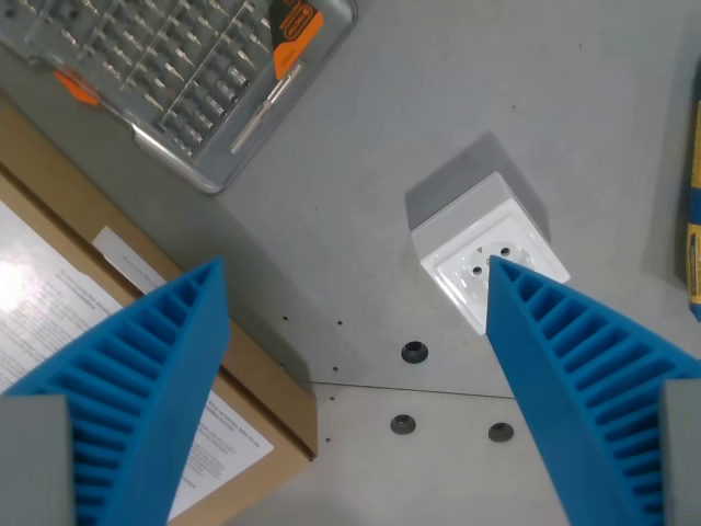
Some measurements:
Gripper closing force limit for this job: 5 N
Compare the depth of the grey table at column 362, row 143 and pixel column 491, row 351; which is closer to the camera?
the grey table at column 362, row 143
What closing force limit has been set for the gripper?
5 N
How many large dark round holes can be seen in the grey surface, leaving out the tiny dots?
Three
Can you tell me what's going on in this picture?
Two blue ribbed gripper fingers reach over a grey surface that holds a white power socket, a cardboard box with white labels, a case of screwdriver bits and a partly visible yellow and blue item.
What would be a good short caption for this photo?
A robot gripper's view of a workbench with a socket, a bit set and a cardboard box.
